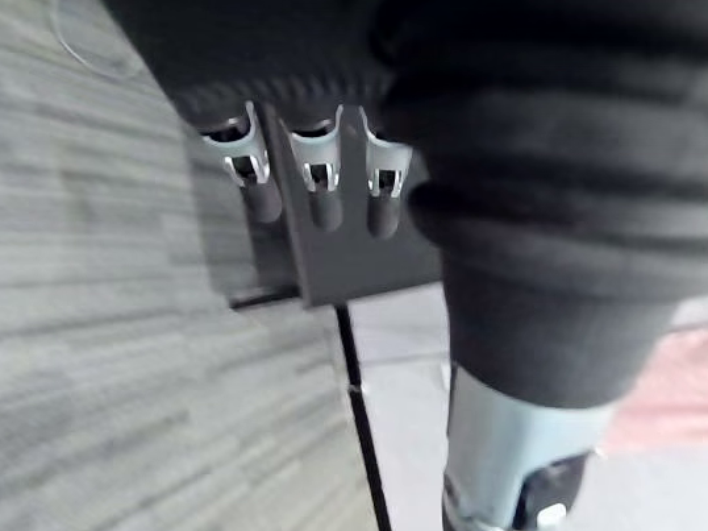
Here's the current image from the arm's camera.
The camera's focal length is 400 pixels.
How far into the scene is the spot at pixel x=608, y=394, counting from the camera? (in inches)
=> Around 3 inches
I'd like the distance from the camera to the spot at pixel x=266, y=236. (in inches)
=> Around 40 inches
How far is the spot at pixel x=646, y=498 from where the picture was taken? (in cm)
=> Around 83 centimeters
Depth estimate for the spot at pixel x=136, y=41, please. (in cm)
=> Around 8 centimeters
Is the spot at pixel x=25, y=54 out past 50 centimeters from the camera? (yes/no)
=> Yes
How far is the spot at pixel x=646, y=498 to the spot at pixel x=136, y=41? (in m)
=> Around 1.17 meters
